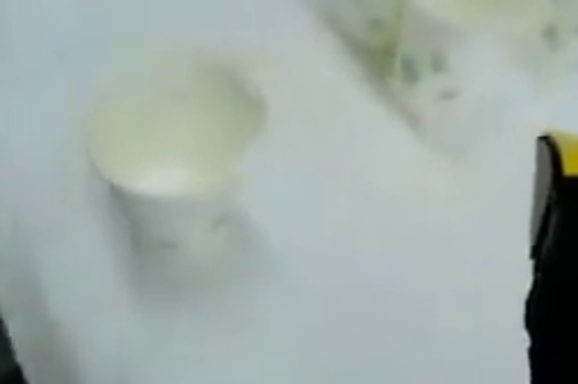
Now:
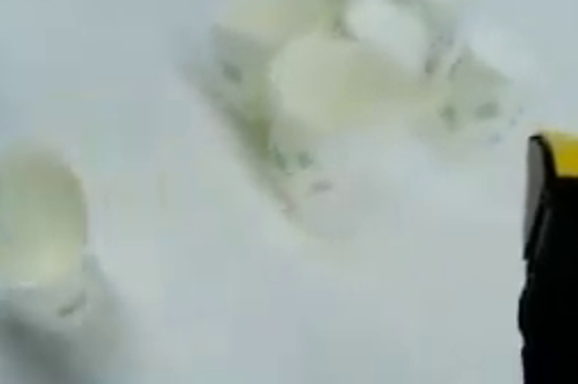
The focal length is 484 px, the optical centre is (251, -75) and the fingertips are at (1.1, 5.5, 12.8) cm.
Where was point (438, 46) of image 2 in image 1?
out of view
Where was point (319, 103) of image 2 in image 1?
[451, 6]
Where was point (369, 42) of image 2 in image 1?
out of view
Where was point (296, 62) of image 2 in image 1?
out of view
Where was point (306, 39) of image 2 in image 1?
out of view
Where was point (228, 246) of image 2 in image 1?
[360, 156]
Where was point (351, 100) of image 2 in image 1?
[475, 8]
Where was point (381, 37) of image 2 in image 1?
out of view
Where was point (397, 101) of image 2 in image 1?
[510, 13]
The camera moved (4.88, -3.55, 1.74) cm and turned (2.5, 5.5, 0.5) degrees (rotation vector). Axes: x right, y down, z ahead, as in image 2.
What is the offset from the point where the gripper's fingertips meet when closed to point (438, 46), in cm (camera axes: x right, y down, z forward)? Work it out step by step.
Same point in image 1: out of view, so can't triangulate
Depth by eye ≈ 27.7 cm
Right of the camera ≈ 11.5 cm
Down from the camera ≈ 7.5 cm
From the fingertips = (right, down, depth) - fingertips = (11.5, 7.5, 27.7) - (1.1, 5.5, 12.8) = (10.4, 2.0, 14.9) cm
Between the fingers? no
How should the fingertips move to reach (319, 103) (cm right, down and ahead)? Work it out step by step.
Same point in image 1: (451, 6)
Lens distortion: too large to triangulate
Depth by eye ≈ 22.4 cm
Right of the camera ≈ 3.3 cm
Down from the camera ≈ 8.8 cm
From the fingertips = (right, down, depth) - fingertips = (3.3, 8.8, 22.4) - (1.1, 5.5, 12.8) = (2.2, 3.3, 9.6) cm
Between the fingers? no
